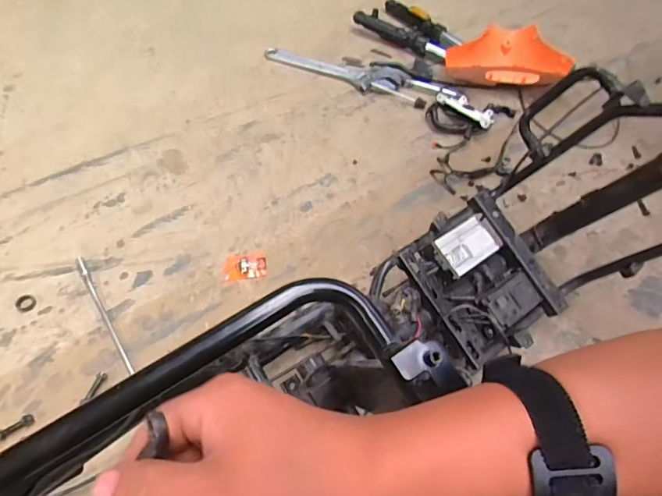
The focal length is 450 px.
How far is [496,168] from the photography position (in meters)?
0.977

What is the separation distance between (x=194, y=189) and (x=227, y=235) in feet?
0.449

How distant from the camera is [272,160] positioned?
97.1cm

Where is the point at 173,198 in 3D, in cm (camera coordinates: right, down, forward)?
(-31.7, -10.0, 90.7)

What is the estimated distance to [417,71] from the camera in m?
1.112

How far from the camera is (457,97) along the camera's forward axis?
3.477ft

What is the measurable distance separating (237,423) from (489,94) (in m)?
1.143

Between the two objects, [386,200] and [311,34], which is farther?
[311,34]

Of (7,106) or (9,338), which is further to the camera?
(7,106)

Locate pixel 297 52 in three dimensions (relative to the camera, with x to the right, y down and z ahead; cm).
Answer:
(-8.9, -51.1, 117.7)

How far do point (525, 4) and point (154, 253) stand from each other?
4.062 ft

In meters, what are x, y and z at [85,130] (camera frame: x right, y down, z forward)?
(-0.544, -0.260, 0.997)

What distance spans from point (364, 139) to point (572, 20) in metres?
0.690

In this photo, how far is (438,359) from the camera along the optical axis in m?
0.279

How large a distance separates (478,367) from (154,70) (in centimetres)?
101.5

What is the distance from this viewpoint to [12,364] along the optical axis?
0.713 m

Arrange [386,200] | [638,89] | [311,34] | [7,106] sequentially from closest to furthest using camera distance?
[638,89]
[386,200]
[7,106]
[311,34]

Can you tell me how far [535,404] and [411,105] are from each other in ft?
3.132

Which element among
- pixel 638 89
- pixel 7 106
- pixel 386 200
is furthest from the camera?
pixel 7 106

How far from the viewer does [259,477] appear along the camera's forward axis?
0.188 m

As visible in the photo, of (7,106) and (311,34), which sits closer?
(7,106)

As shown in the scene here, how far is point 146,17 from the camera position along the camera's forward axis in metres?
1.269

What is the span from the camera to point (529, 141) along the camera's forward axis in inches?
27.81
